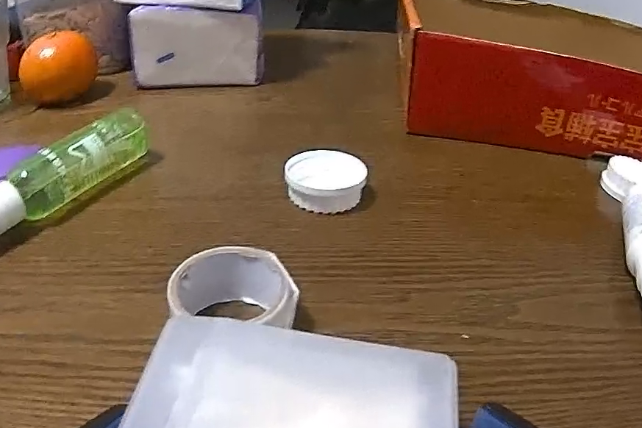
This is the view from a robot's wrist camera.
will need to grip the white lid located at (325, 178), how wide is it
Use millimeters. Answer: Roughly 40 mm.
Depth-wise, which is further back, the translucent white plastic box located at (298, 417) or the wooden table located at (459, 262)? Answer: The wooden table.
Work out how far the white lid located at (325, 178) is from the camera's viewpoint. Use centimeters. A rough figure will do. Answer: Roughly 27 cm.
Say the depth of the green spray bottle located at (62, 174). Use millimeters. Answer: Roughly 256 mm.
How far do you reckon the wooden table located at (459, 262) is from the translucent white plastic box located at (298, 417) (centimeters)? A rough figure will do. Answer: Roughly 14 cm.
